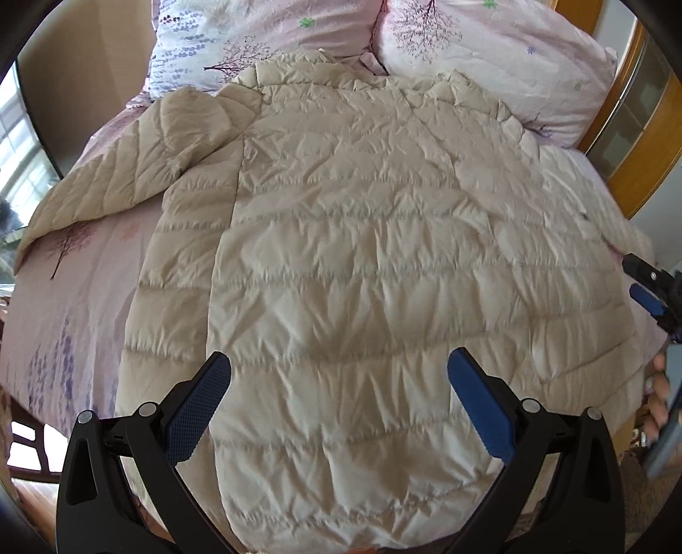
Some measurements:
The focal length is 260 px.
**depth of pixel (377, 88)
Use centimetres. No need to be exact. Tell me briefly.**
Roughly 32 centimetres from the viewpoint.

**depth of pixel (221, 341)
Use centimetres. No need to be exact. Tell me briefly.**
Roughly 13 centimetres from the viewpoint.

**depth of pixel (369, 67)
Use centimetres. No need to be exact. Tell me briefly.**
Roughly 34 centimetres from the viewpoint.

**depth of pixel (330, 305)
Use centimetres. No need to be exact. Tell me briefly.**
Roughly 14 centimetres from the viewpoint.

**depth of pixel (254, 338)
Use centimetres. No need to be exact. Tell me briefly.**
Roughly 14 centimetres from the viewpoint.

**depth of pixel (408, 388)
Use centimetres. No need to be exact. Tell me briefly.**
Roughly 13 centimetres from the viewpoint.

